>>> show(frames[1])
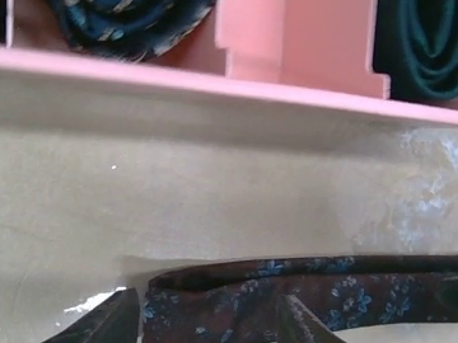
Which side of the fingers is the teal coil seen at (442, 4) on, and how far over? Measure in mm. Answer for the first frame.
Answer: I'd say 91mm to the right.
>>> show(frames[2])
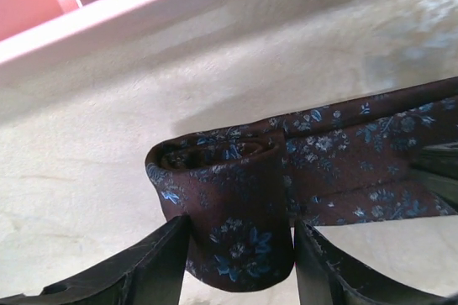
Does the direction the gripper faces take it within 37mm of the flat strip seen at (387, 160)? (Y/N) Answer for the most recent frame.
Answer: N
